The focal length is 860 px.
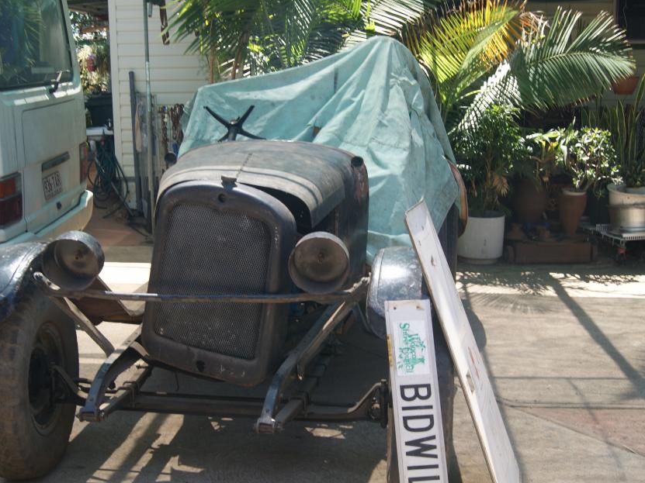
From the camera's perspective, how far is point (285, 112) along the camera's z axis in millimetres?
5419

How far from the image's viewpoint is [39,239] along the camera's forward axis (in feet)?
18.0

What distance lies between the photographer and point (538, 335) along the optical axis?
20.0ft

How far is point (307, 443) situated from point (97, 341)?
1.19 meters

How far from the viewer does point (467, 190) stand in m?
8.19

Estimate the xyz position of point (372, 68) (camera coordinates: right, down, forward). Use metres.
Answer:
(0.33, -1.13, 5.61)

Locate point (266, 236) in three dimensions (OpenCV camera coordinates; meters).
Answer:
(-0.24, -0.02, 3.66)

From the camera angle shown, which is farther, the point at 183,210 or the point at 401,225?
the point at 401,225

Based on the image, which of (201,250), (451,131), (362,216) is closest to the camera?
(201,250)

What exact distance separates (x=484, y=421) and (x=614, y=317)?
3738 mm

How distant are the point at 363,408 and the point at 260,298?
66 cm

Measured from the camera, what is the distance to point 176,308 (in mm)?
3809

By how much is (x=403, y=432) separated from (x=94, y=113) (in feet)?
40.5

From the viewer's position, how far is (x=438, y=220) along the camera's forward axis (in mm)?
5340

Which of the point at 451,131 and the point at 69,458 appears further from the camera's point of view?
the point at 451,131

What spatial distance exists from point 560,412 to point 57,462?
270 centimetres

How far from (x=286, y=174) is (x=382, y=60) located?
195 centimetres

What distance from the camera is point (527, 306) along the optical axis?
6.77 metres

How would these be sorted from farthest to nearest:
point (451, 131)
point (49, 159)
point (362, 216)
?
point (451, 131), point (49, 159), point (362, 216)

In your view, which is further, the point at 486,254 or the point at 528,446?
the point at 486,254

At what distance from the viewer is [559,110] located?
937cm

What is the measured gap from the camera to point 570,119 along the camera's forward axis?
31.0 feet

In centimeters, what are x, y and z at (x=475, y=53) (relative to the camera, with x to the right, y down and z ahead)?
(138, -170, 774)
